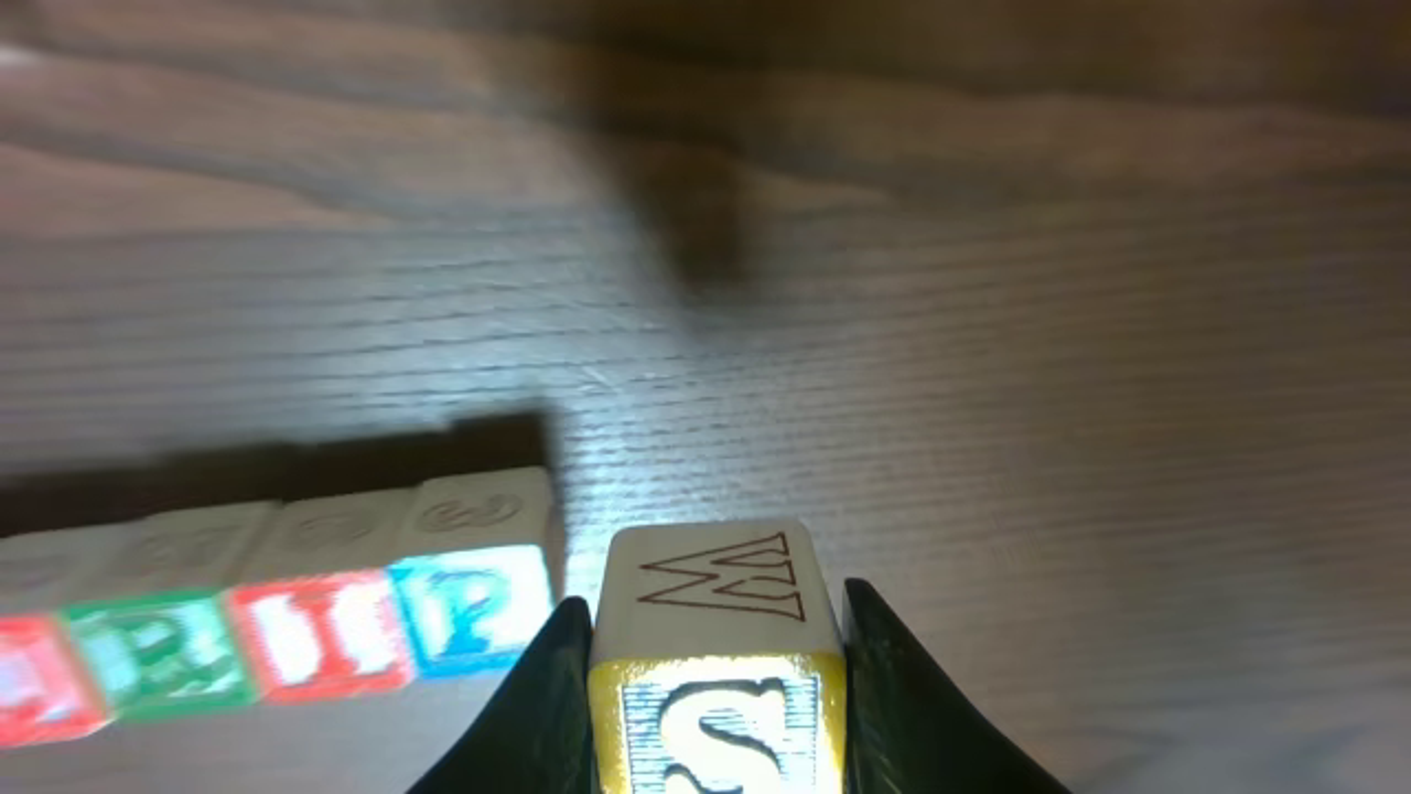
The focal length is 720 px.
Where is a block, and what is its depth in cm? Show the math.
Location: (717, 676)
Edges: (591, 657), (843, 657)
Apparent span = 843 - 591 = 252 px
Physical span: about 2.9 cm
Depth = focal length * physical span / apparent span = 720 * 2.9 / 252 = 8.3 cm
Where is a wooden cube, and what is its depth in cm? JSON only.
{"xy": [311, 603], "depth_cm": 13.5}
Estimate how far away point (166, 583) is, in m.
0.135
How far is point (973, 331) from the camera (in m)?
0.163
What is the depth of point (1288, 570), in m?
0.206
